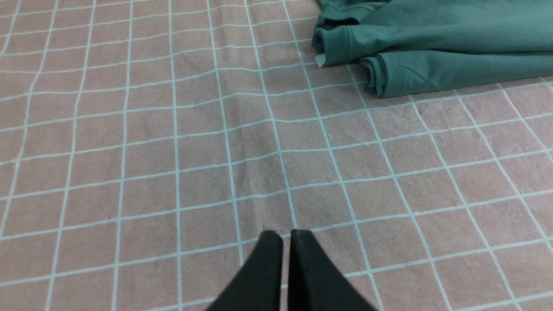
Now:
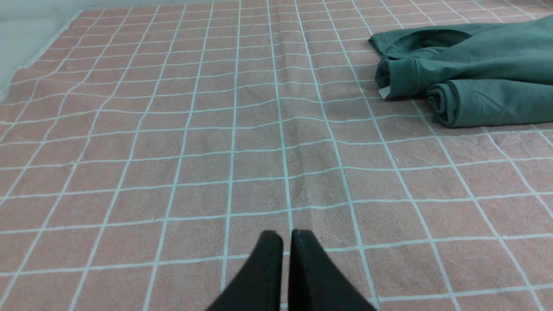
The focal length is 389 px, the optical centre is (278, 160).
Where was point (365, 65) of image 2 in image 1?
[304, 19]
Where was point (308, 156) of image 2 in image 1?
[249, 138]
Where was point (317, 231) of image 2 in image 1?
[259, 220]
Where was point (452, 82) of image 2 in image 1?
[382, 56]
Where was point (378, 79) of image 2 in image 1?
[315, 46]
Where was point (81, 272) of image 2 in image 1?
[48, 280]
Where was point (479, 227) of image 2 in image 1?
[396, 205]
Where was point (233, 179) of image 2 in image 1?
[179, 169]
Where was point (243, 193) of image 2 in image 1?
[189, 184]
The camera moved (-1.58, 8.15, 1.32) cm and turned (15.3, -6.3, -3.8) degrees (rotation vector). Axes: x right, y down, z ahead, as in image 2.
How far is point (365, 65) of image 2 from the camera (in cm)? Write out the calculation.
Match in image 1: (304, 19)
Lens distortion: small
Without the rotation = (304, 19) rotated by (-15.3, 6.3, 3.8) degrees = (351, 131)
Shift in y = 131 - 65 = 66 px
Pixels from centre = 131 - 160 = -29 px
Depth = (focal length * move down - pixels from centre * move ahead) / shift = (389 * 8.15 - (-29) * 1.32) / 66 = (3170.35 - (-38.28)) / 66 = 3208.63 / 66 = 48.6 cm
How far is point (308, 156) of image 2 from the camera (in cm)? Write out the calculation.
Match in image 1: (249, 138)
Lens distortion: small
Without the rotation = (249, 138) rotated by (-15.3, 6.3, 3.8) degrees = (290, 243)
Shift in y = 243 - 156 = 87 px
Pixels from centre = 243 - 160 = 83 px
Depth = (focal length * move down - pixels from centre * move ahead) / shift = (389 * 8.15 - 83 * 1.32) / 87 = (3170.35 - 109.56) / 87 = 3060.79 / 87 = 35.2 cm
